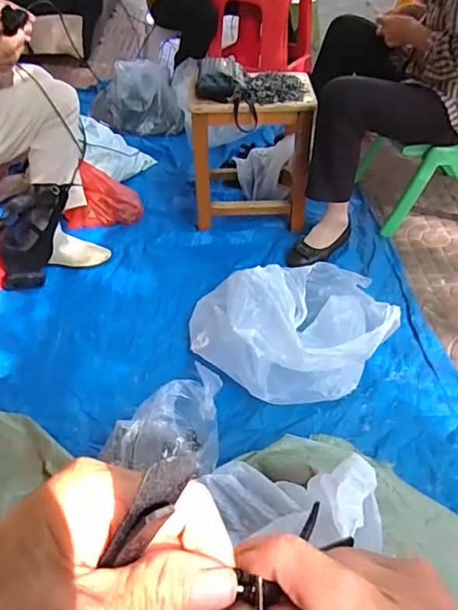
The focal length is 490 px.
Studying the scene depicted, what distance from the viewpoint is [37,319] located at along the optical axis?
120.4 centimetres

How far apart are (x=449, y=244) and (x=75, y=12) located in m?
1.84

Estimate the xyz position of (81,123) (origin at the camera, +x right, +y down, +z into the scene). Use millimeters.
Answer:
(-443, -548, 1461)

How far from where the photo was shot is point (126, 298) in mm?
1264

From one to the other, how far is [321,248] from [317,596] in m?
1.22

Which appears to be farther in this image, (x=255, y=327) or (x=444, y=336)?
(x=444, y=336)

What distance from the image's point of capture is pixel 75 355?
3.711ft

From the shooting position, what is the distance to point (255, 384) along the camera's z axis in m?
0.96

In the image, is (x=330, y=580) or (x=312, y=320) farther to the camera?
(x=312, y=320)

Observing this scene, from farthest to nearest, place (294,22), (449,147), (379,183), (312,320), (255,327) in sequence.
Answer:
(294,22) > (379,183) > (449,147) > (312,320) > (255,327)

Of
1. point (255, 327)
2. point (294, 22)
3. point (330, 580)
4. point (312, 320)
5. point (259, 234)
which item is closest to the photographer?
point (330, 580)

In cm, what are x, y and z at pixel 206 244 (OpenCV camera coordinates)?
(-6.5, -17.8, 142.1)

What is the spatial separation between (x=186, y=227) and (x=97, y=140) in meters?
0.39

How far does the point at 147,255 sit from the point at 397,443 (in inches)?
32.44

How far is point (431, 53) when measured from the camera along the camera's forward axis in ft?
3.76

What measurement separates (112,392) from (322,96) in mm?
829

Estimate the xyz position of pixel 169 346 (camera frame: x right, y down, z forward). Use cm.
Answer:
(-14.2, 10.0, 116.4)

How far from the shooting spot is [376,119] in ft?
3.76

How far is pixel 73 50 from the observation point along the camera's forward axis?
87.36 inches

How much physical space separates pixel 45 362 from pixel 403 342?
2.733 feet

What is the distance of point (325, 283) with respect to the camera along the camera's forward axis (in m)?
1.20

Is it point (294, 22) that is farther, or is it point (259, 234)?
point (294, 22)

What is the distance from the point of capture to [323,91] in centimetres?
112.6
